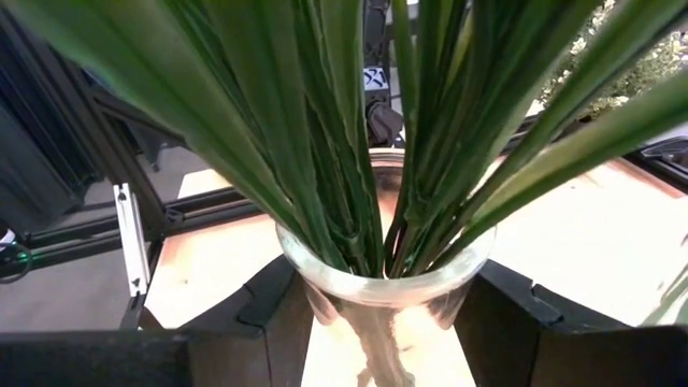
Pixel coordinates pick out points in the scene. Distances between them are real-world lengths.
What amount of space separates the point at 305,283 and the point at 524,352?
4.7 centimetres

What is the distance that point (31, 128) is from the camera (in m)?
1.883

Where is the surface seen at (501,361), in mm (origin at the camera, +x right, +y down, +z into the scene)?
(31, 35, 72)

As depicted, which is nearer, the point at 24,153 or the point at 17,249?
the point at 17,249

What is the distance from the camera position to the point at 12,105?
1793 millimetres

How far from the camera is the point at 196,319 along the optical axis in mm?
61

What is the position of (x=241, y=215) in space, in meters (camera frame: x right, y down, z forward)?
(-0.176, 0.036, 0.559)

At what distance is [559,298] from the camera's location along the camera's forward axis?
0.069 meters

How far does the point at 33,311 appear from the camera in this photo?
156.2cm

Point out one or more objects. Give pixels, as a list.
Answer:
- clear glass vase (382,290)

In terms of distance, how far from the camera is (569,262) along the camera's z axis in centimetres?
39.9

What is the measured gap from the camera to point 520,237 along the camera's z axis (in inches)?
17.35

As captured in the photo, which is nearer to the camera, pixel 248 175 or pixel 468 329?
pixel 248 175

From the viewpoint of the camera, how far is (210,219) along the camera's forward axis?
0.554 metres

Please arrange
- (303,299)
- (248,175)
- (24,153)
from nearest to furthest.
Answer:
(248,175), (303,299), (24,153)

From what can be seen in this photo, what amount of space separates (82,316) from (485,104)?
1945 millimetres

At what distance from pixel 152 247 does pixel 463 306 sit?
549mm

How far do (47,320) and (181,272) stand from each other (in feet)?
5.121
